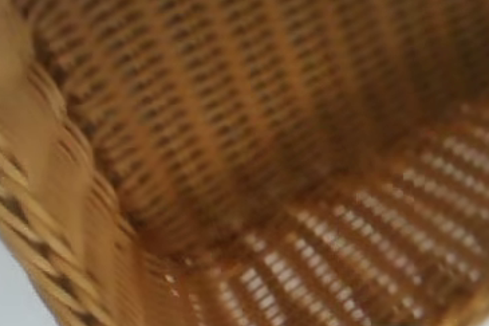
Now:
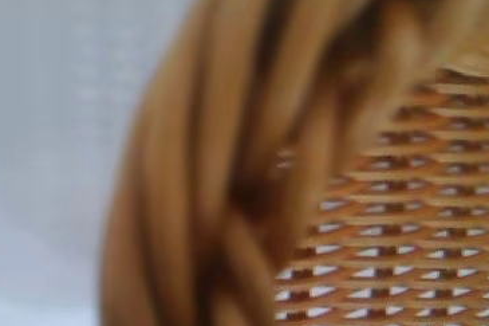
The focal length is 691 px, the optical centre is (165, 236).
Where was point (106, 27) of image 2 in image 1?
out of view
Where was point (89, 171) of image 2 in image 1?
out of view
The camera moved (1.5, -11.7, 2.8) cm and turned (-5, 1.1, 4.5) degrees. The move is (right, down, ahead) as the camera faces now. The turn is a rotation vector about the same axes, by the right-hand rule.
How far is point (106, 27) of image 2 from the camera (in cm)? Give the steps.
Same point in image 1: out of view, so can't triangulate
Depth ≈ 19.9 cm
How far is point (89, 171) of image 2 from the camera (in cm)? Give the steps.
Same point in image 1: out of view, so can't triangulate
Depth ≈ 21.1 cm
